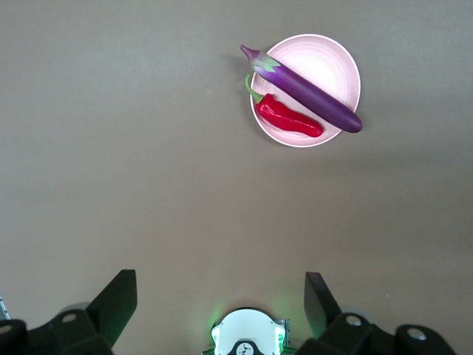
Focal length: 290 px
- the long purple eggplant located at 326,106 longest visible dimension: 241 millimetres
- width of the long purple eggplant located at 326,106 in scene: 36 millimetres
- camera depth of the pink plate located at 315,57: 519 millimetres
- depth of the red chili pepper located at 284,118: 523 millimetres
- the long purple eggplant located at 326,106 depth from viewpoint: 490 millimetres
